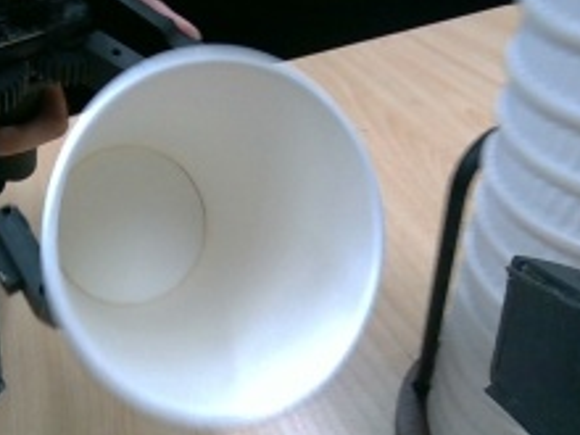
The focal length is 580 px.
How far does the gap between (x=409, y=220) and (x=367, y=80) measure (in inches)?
7.76

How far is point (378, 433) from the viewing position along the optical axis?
0.248 metres

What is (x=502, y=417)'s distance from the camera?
0.185m

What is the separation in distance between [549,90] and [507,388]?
0.071 m

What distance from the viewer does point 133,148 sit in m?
0.188

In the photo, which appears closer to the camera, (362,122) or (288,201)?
(288,201)

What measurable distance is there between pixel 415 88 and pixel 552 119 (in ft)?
1.236

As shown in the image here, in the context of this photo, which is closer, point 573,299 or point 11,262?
point 573,299

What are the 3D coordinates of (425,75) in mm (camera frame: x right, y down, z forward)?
(112, -120, 517)

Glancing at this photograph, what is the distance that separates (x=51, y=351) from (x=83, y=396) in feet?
0.122

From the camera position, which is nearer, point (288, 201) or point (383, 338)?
point (288, 201)

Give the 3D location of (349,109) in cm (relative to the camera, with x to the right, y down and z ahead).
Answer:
(4.5, -8.6, 47.7)

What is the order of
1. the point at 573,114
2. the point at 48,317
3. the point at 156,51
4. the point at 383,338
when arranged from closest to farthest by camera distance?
the point at 573,114
the point at 48,317
the point at 156,51
the point at 383,338

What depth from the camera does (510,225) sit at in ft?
0.517

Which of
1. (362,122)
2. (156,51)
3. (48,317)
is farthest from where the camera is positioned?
(362,122)

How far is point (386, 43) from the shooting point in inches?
22.79

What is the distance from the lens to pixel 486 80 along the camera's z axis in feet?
1.653

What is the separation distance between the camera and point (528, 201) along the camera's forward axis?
5.86 inches

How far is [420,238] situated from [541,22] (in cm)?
22.2

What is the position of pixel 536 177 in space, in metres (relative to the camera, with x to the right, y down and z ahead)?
(0.056, -0.009, 0.145)

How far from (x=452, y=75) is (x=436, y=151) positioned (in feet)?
0.404

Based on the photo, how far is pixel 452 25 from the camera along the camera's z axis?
60.5 centimetres

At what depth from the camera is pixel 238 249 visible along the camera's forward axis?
0.630 feet
